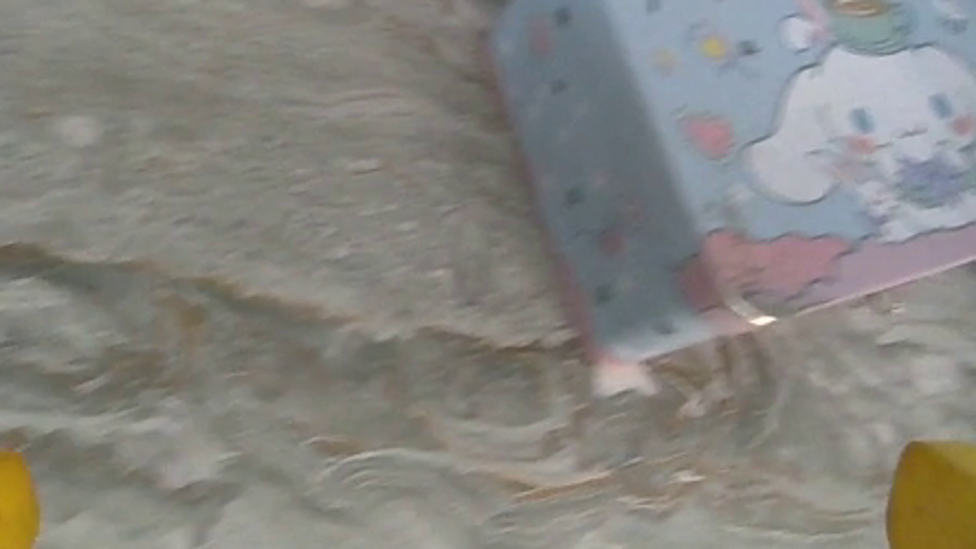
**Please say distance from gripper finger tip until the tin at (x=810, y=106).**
18.6 cm.

